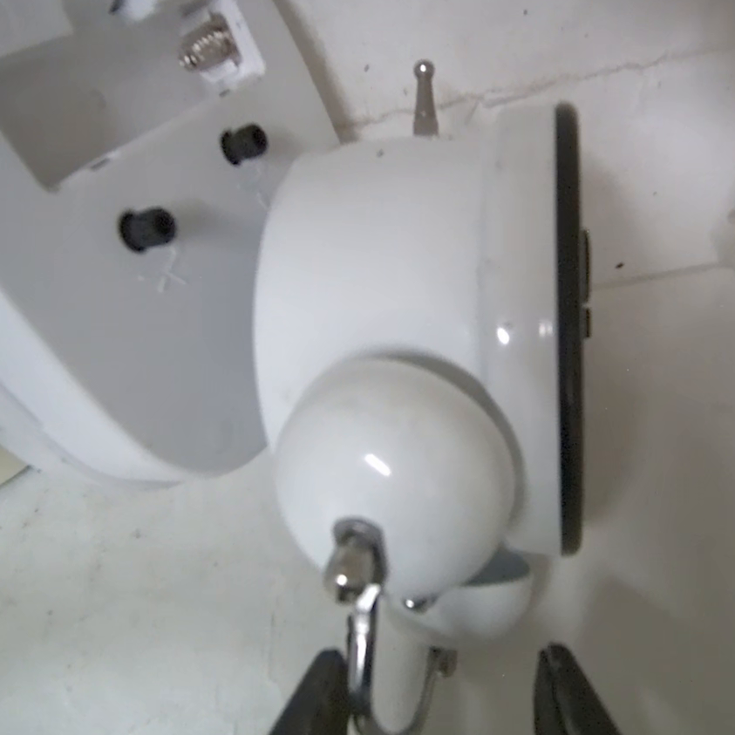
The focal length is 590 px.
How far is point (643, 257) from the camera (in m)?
0.154
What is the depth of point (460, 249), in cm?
8.2
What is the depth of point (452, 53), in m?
0.128
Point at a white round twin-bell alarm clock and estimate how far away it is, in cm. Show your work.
Position in the image: (171, 283)
Opposite edges: (65, 472), (283, 20)
Size in the image = √((283 - 65)² + (472 - 20)²) = 502 px
Actual size ≈ 9.4 cm
Distance from the camera = focal length × actual size / size in the image = 590 × 9.4 / 502 = 11.0 cm
